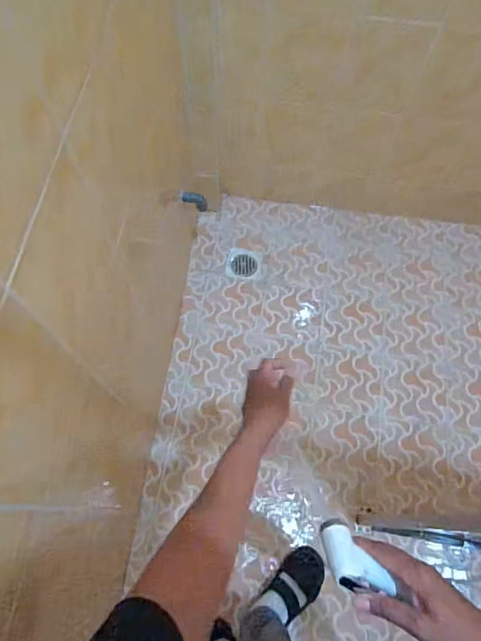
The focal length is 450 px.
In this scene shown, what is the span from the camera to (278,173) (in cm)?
140.1

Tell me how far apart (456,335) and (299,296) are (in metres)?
0.504

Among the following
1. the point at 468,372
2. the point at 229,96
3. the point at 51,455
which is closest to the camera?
the point at 51,455

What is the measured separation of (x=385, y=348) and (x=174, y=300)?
2.223 feet

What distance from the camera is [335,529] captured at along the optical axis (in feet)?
1.517

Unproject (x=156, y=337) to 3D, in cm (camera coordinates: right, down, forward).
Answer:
(-26.5, 5.4, 141.4)

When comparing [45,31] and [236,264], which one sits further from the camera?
[236,264]

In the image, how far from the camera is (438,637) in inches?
15.12

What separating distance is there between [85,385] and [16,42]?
17.76 inches

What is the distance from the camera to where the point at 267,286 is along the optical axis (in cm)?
145.9

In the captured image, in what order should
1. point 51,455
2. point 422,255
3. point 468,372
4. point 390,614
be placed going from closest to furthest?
point 390,614 → point 51,455 → point 468,372 → point 422,255

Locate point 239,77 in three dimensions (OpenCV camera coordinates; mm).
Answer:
(-4, -637, 1168)

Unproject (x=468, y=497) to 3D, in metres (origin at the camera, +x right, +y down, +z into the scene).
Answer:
(0.625, 0.484, 1.222)

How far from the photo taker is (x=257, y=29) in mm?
1085

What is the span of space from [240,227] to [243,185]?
0.514 ft

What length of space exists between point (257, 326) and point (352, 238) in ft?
1.514

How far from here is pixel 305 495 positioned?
1.212 meters

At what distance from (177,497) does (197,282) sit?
2.123ft

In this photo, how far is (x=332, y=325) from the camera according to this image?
140.4 cm

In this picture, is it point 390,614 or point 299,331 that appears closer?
point 390,614

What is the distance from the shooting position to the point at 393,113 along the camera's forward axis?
1230 millimetres

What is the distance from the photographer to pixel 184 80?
3.781 feet
